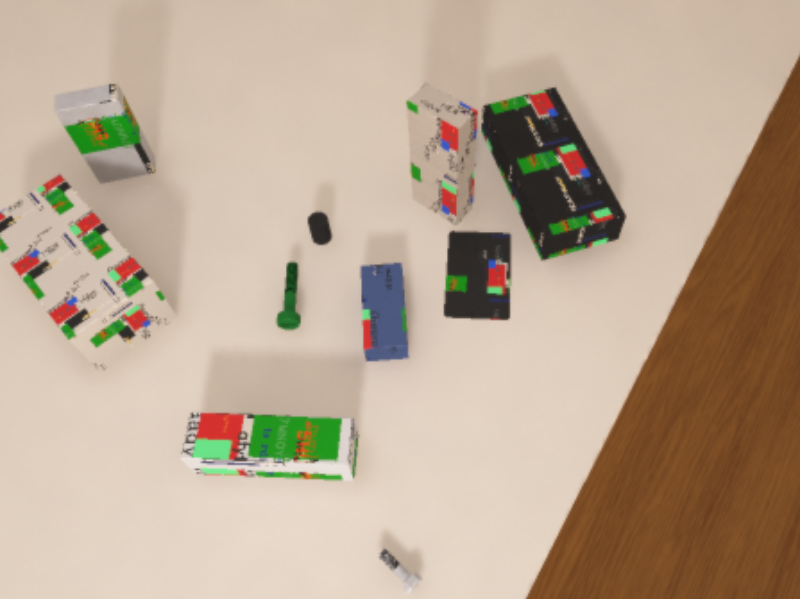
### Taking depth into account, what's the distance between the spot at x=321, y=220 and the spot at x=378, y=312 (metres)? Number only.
0.102

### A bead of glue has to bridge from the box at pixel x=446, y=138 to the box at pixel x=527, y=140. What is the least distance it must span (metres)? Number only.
0.037

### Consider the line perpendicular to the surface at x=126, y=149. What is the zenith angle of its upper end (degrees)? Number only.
90

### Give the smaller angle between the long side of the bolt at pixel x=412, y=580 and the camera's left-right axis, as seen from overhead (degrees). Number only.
44

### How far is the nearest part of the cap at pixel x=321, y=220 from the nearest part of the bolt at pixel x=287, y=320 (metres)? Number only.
0.030

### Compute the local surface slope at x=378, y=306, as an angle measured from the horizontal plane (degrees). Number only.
0

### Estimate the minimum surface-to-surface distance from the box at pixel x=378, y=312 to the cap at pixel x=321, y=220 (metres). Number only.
0.051

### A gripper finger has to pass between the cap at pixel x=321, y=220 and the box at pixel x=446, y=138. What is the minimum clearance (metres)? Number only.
0.080

